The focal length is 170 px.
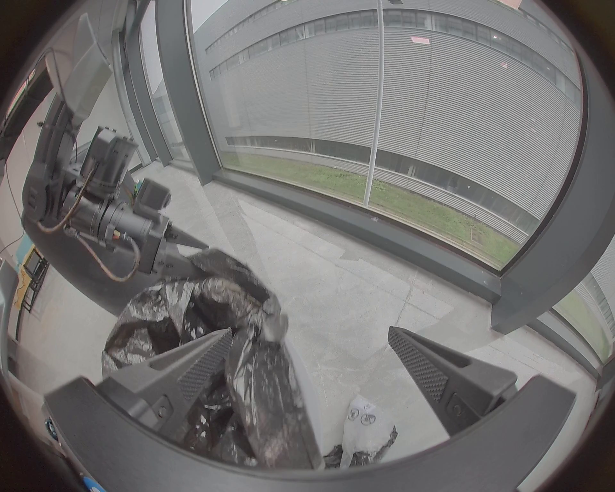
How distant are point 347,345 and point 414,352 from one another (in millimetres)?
286

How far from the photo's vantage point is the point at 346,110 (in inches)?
14.13

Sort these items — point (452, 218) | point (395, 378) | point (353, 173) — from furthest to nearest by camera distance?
point (353, 173), point (452, 218), point (395, 378)

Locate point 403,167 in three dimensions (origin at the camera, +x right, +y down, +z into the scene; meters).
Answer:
(0.252, -0.207, 0.368)

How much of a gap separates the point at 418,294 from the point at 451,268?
0.115 metres

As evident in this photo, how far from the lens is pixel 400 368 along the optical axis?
0.853 ft

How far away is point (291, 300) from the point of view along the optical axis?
1.263ft

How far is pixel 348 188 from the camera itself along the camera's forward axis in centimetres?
51.8

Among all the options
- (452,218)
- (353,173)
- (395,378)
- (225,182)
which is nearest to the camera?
(395,378)

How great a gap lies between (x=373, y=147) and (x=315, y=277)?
1.239 ft

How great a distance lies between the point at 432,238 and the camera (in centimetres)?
40.8

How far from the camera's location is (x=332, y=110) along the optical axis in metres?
0.381

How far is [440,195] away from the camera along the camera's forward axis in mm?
343

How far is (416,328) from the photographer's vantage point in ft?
1.012

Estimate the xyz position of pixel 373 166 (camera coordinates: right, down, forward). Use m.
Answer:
(0.189, -0.226, 0.419)

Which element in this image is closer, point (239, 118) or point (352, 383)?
point (352, 383)

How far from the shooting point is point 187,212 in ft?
2.335

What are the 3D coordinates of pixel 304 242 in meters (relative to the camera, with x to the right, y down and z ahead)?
(-0.004, -0.014, 0.507)

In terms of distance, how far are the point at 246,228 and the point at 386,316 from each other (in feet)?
1.679

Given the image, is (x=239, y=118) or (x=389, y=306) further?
(x=239, y=118)

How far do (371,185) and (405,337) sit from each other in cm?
47.2

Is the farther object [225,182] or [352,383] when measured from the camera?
[225,182]

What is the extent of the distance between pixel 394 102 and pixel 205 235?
71.3cm
